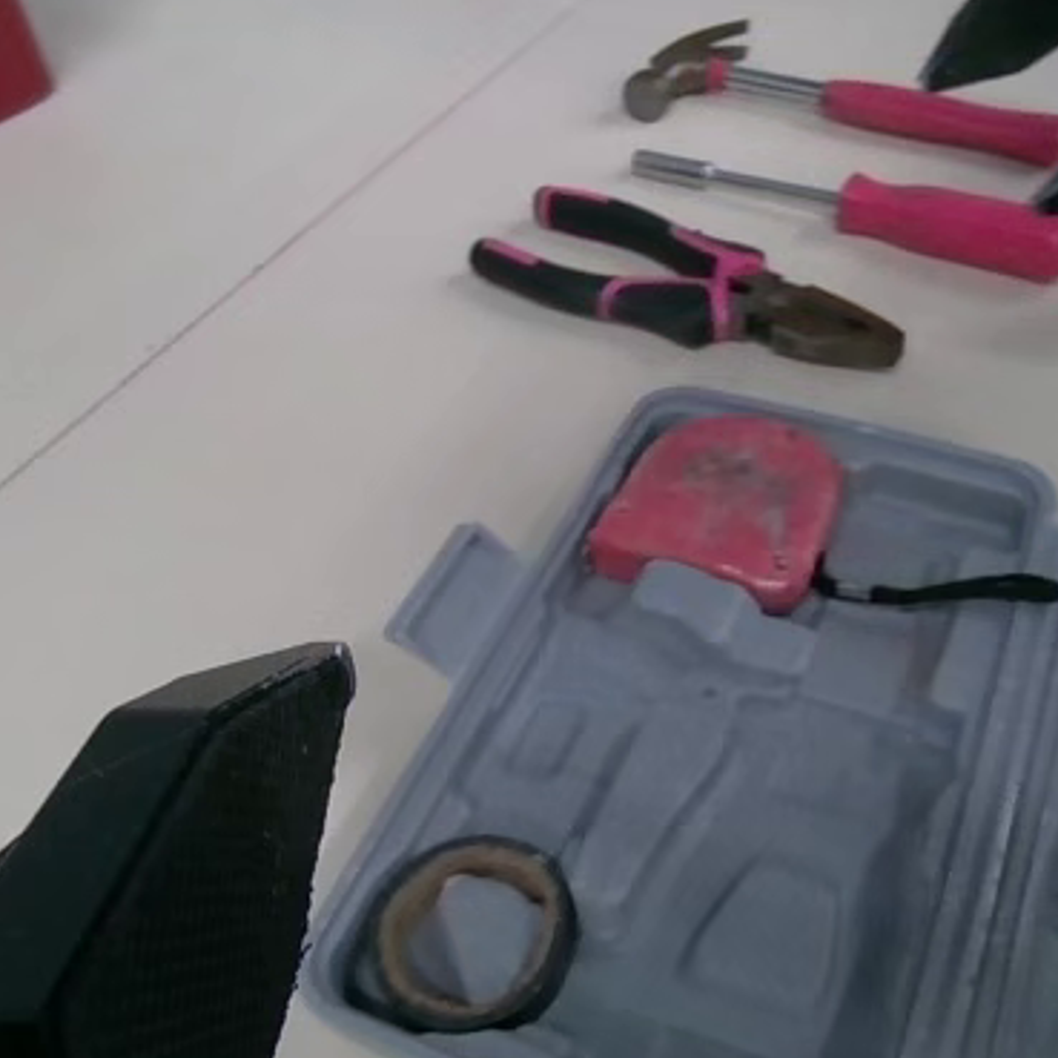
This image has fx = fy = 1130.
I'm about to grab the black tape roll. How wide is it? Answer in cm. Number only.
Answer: 4.7
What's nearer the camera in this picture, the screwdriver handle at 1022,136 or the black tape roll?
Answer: black tape roll
